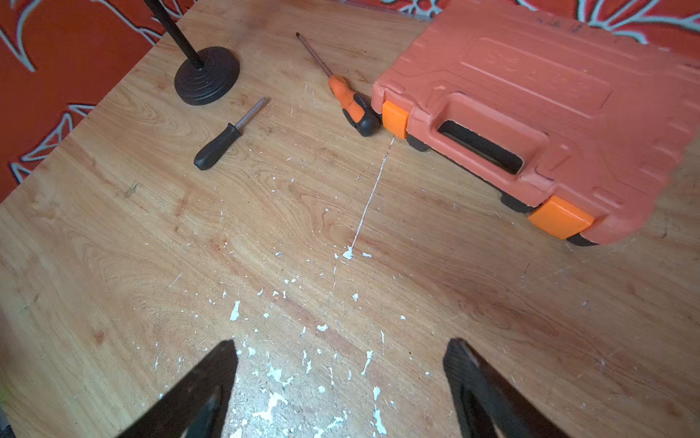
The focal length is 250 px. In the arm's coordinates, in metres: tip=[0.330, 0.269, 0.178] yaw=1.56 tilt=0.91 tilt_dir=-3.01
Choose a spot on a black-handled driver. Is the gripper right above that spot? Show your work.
Black-handled driver: pixel (217, 146)
Going straight down, the gripper lands at: (372, 342)
Error right in the picture ≈ -0.215 m
Error up in the picture ≈ 0.235 m
Picture right, in the arm's axes = (cos(yaw), sin(yaw)) = (cos(1.56), sin(1.56)) = (0.011, 1.000)
Picture up, in the arm's axes = (-sin(yaw), cos(yaw)) = (-1.000, 0.011)
Move = error right * picture right + error up * picture up = -0.215 * (0.011, 1.000) + 0.235 * (-1.000, 0.011) = (-0.237, -0.212) m
New position = tip + move = (0.330, 0.269) + (-0.237, -0.212) = (0.093, 0.057) m
Length of the move = sqrt((-0.237)^2 + (-0.212)^2) = 0.318 m
Lined up (within 0.02 m)? 0.318 >= 0.02, so no
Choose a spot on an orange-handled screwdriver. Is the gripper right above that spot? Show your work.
Orange-handled screwdriver: pixel (354, 106)
Going straight down, the gripper lands at: (372, 342)
Error right in the picture ≈ -0.012 m
Error up in the picture ≈ 0.251 m
Picture right, in the arm's axes = (cos(yaw), sin(yaw)) = (cos(1.56), sin(1.56)) = (0.011, 1.000)
Picture up, in the arm's axes = (-sin(yaw), cos(yaw)) = (-1.000, 0.011)
Move = error right * picture right + error up * picture up = -0.012 * (0.011, 1.000) + 0.251 * (-1.000, 0.011) = (-0.251, -0.009) m
New position = tip + move = (0.330, 0.269) + (-0.251, -0.009) = (0.079, 0.260) m
Length of the move = sqrt((-0.251)^2 + (-0.009)^2) = 0.251 m
Lined up (within 0.02 m)? 0.251 >= 0.02, so no
